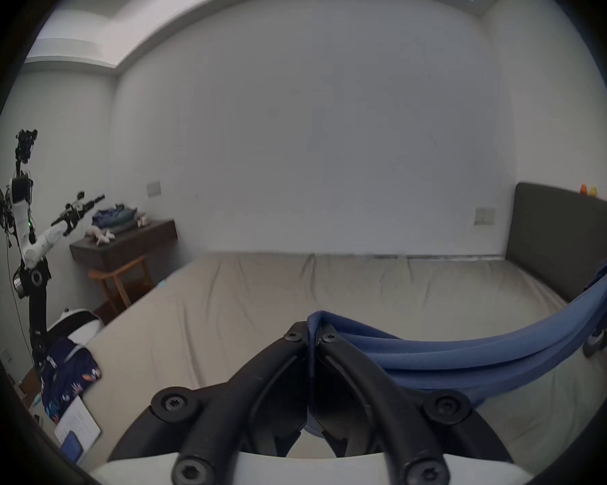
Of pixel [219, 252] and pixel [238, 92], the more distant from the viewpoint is pixel [219, 252].
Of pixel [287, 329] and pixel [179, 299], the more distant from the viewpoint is pixel [179, 299].
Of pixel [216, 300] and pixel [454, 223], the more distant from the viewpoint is pixel [454, 223].
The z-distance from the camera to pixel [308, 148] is 894 millimetres.
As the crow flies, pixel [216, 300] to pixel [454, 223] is 1243 millimetres.
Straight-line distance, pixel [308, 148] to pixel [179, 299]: 909 millimetres.
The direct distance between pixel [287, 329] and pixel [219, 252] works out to 796 millimetres.
